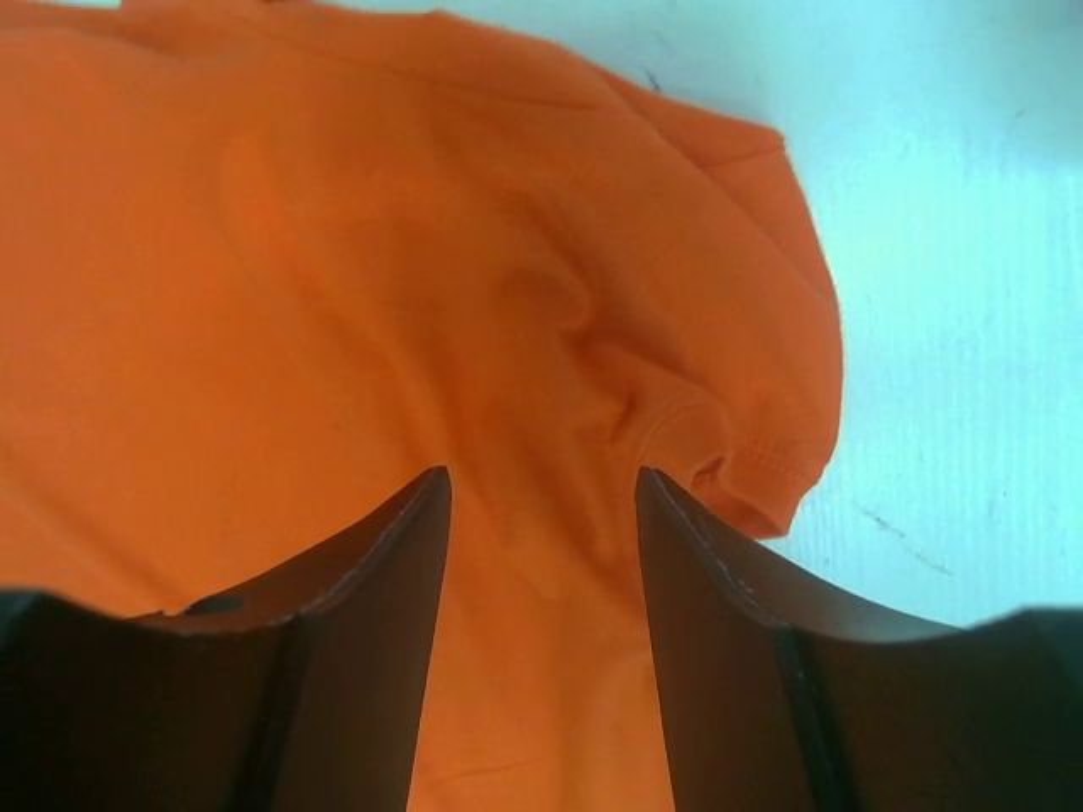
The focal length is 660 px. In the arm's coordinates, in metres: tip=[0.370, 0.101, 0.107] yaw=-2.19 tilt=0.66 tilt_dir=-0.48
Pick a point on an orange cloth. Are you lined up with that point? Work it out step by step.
Orange cloth: at (329, 252)
Where the gripper would land if lowered vertically: (570, 401)
Offset right in the picture: about -0.085 m
Offset up in the picture: about 0.051 m
Picture right, in the arm's axes = (cos(yaw), sin(yaw)) = (cos(-2.19), sin(-2.19)) = (-0.580, -0.814)
Picture up, in the arm's axes = (-sin(yaw), cos(yaw)) = (0.814, -0.580)
Move = offset right * picture right + offset up * picture up = -0.085 * (-0.580, -0.814) + 0.051 * (0.814, -0.580) = (0.091, 0.040) m
New position = tip + move = (0.370, 0.101) + (0.091, 0.040) = (0.461, 0.141) m
Distance to move = sqrt(0.091^2 + 0.040^2) = 0.099 m
Lined up (within 0.02 m)? 0.099 >= 0.02, so no
